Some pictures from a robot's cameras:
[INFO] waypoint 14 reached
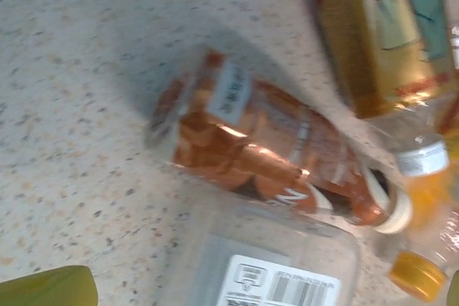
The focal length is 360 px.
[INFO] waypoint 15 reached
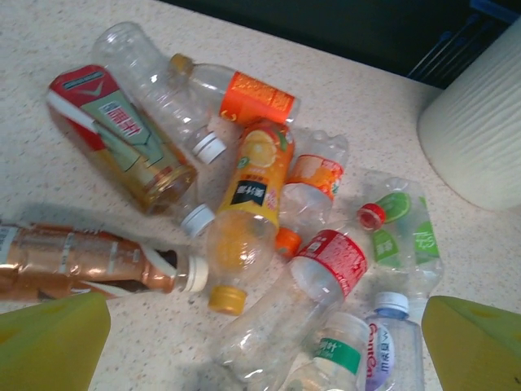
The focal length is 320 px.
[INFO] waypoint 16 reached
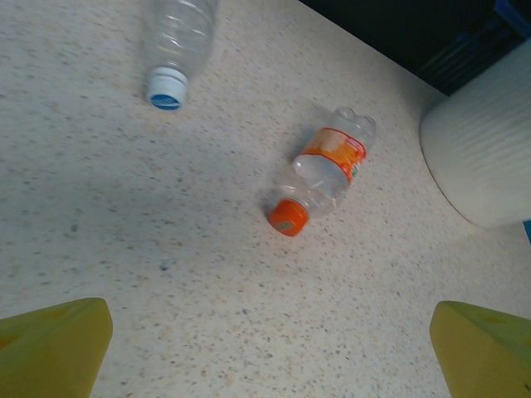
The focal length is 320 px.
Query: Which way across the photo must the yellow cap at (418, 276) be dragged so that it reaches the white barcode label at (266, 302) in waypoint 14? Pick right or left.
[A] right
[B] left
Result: [B] left
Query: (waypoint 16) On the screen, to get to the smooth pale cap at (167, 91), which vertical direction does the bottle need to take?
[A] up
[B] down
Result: [A] up
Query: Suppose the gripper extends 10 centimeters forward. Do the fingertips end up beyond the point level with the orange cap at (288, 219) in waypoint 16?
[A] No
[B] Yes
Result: [A] No
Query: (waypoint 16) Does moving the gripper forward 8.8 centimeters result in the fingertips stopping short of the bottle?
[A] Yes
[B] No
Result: [A] Yes
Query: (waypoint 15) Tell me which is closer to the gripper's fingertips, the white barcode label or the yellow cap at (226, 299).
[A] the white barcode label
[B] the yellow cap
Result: [B] the yellow cap
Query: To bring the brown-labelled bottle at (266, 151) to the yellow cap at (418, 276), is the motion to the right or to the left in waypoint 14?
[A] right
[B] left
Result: [A] right
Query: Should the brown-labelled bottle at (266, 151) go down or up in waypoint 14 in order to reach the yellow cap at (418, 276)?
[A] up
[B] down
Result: [B] down
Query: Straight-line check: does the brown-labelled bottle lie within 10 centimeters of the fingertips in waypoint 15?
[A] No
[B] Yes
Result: [A] No
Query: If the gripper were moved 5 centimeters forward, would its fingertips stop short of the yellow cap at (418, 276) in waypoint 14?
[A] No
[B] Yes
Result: [B] Yes
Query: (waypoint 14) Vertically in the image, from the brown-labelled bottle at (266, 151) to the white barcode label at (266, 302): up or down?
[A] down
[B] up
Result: [A] down
